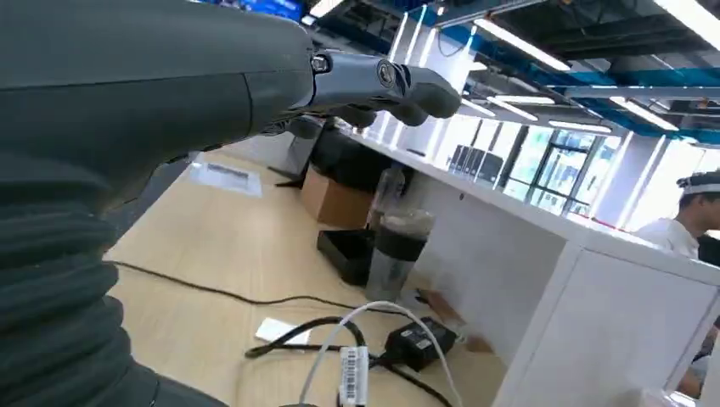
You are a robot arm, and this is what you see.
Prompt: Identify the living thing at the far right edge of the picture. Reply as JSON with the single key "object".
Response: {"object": "person"}

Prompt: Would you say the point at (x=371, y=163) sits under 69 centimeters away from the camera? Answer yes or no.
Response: no

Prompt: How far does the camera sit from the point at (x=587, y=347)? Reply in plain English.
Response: Its depth is about 33.3 centimeters.

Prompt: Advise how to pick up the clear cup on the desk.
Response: Grip it gently around the sides and keep it upright in case there is liquid inside.

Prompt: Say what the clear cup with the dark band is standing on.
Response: The wooden desk.

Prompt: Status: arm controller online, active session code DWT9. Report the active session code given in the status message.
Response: The active session code is DWT9.

